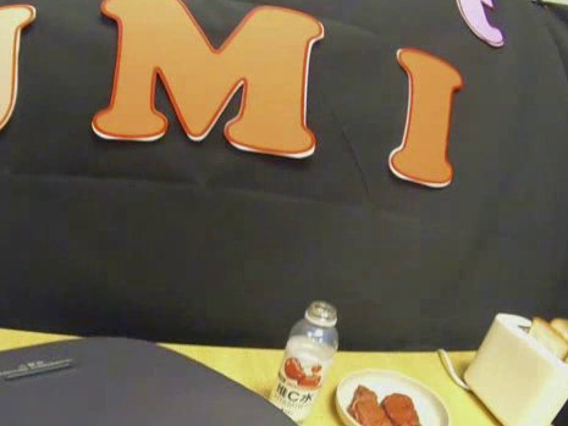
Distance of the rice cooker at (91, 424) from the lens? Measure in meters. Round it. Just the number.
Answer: 0.15
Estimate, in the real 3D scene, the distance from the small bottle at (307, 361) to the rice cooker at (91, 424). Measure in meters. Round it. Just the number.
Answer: 0.32
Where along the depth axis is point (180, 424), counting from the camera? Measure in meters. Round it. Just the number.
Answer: 0.17
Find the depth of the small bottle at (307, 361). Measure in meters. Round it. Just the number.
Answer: 0.44
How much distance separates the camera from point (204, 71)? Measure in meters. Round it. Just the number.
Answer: 0.58
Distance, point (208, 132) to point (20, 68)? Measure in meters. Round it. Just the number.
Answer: 0.33
